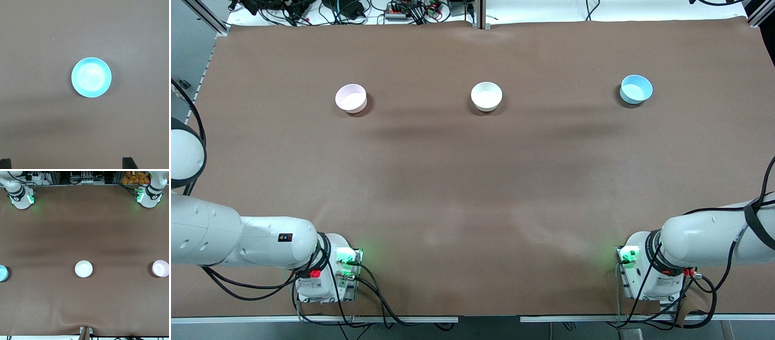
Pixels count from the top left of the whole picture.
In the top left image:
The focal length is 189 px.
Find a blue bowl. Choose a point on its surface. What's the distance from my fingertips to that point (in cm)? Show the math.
Where the fingertips would meet: pixel (67, 161), depth ~ 16.4 cm
Blue bowl: pixel (90, 77), depth ~ 60.2 cm
Ahead = object depth - fingertip depth = 60.2 - 16.4 = 43.8 cm
Right of the fingertips ~ 4.6 cm
Down from the fingertips ~ -10.8 cm
Total distance = sqrt(ahead**2 + right**2 + down**2) = sqrt(43.8**2 + 4.6**2 + (-10.8)**2) = 45.3 cm
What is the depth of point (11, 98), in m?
0.62
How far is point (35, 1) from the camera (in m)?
0.58
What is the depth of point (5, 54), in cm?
60.7
